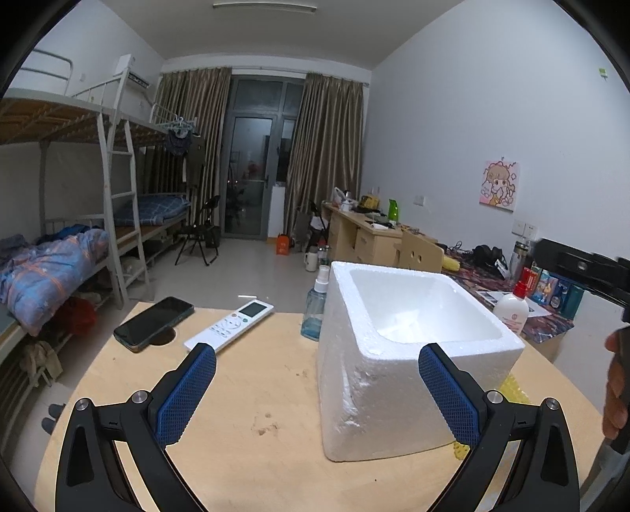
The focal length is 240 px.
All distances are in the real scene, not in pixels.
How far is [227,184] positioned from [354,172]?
1918mm

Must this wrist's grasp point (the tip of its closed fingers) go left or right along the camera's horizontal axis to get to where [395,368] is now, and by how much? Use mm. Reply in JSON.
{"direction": "right", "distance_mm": 51}

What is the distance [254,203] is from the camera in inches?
138.01

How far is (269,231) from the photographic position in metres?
3.615

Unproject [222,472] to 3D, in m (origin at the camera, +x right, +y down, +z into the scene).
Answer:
(-0.093, 0.195, 0.166)

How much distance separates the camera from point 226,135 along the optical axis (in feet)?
9.848

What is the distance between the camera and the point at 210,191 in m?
3.144

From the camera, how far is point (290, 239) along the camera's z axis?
336.9cm

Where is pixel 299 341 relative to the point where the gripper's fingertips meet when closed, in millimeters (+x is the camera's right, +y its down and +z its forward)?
(-29, 79, 269)

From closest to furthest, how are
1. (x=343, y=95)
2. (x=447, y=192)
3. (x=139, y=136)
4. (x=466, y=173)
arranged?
(x=466, y=173) < (x=447, y=192) < (x=139, y=136) < (x=343, y=95)

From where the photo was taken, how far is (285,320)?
452 mm

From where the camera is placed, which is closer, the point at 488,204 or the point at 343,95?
the point at 488,204

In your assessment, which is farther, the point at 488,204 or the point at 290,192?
the point at 290,192

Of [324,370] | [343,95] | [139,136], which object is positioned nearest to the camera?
[324,370]

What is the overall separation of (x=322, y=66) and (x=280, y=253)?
2.994m

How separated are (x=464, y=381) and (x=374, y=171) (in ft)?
10.589

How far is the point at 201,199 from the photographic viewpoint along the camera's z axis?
10.245 feet

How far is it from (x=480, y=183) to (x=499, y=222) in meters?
0.311

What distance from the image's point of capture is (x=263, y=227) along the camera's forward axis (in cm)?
362.4

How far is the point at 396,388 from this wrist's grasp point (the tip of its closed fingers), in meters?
0.075

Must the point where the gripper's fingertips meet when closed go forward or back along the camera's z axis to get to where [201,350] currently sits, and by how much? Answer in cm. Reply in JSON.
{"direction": "back", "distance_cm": 3.6}

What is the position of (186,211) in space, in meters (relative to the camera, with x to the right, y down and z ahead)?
(-1.786, -0.861, 2.892)

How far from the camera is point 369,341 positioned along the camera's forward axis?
155 mm

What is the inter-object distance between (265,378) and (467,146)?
184.3 cm

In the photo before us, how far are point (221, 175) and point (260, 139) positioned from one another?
31.32 inches

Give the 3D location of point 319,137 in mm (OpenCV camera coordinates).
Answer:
(46, -2002, 3143)
